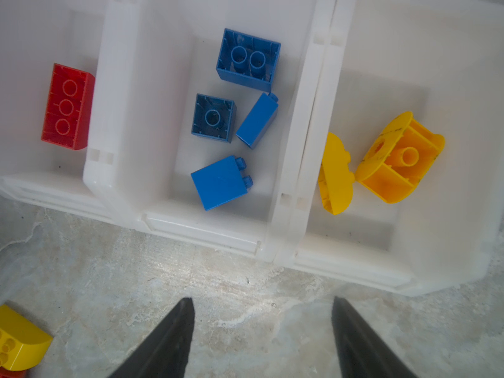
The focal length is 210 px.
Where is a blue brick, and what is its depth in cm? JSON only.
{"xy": [258, 120], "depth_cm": 16.9}
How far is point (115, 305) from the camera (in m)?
0.222
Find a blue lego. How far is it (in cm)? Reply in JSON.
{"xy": [248, 58], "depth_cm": 18.0}
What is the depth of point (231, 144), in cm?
20.3
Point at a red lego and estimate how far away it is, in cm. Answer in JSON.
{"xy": [71, 84], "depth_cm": 18.7}
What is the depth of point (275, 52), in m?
0.175
